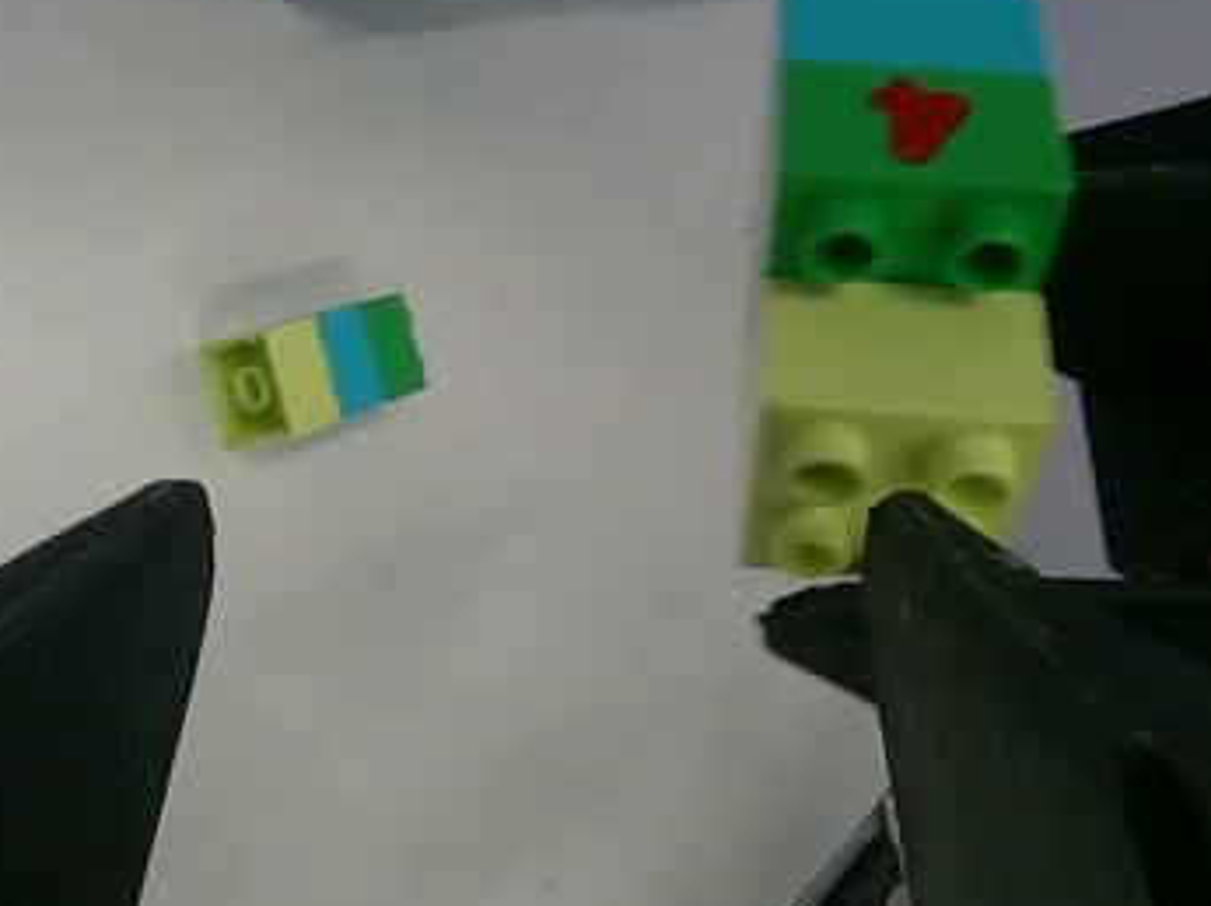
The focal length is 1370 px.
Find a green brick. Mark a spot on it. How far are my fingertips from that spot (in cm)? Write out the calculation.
Where the fingertips would meet: pixel (526, 517), depth ≈ 14.9 cm
Green brick: pixel (967, 218), depth ≈ 14.5 cm
Forward = object depth − fingertip depth = 14.5 − 14.9 = -0.4 cm
Right of the fingertips ≈ 4.7 cm
Down from the fingertips ≈ -3.2 cm
Straight-line distance = √(forward² + right² + down²) = √((-0.4)² + 4.7² + (-3.2)²) = 5.7 cm
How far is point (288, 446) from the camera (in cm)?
41.8
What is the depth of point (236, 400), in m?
0.401
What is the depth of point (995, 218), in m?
0.144
